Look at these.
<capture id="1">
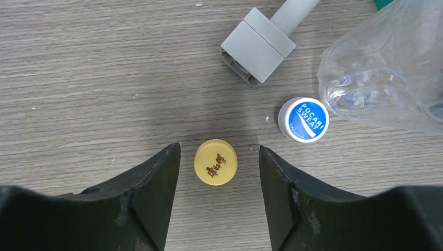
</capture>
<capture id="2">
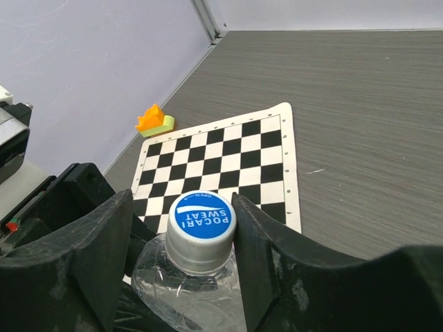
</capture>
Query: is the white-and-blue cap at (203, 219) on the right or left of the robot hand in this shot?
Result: Right
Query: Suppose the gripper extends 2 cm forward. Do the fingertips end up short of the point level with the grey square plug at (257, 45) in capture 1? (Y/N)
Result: Y
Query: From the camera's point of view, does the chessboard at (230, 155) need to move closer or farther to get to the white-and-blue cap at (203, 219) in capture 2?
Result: Closer
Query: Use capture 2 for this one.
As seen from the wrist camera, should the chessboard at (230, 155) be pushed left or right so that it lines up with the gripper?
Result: Left
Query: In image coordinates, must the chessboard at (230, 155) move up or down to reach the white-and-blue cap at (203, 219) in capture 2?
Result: Down
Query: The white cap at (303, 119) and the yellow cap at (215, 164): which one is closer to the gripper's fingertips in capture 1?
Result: The yellow cap
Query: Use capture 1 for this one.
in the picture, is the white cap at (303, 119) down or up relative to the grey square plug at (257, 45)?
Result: Down
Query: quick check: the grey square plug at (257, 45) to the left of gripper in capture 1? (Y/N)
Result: N
